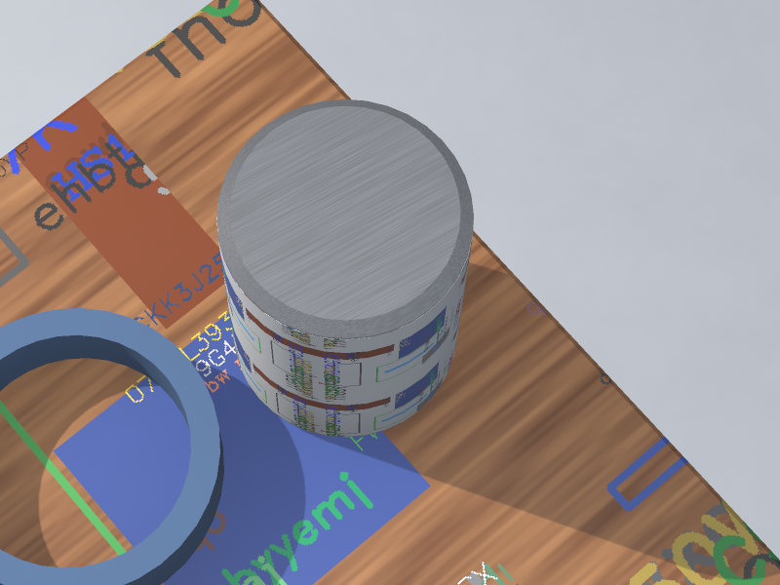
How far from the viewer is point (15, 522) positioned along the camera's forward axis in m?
0.697

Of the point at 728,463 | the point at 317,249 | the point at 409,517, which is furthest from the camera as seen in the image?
the point at 728,463

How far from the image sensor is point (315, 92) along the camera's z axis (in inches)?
29.56

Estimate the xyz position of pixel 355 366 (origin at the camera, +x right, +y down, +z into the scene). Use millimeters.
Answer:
(-10, 22, 634)

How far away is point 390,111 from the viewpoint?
24.81 inches

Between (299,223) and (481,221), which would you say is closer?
(299,223)

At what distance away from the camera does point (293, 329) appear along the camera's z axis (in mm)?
611

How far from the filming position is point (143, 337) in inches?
27.33

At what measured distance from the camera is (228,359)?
71.7 cm

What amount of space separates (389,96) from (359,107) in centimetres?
111.5

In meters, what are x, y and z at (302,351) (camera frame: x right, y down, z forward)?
(-0.025, 0.017, 0.626)

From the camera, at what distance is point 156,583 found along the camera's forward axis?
68.7 cm

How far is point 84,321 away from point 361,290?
125 mm

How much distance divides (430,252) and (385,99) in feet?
3.718

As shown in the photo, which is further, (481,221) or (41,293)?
(481,221)

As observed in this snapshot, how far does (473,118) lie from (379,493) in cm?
105.3

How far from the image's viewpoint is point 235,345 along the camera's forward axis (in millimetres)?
703
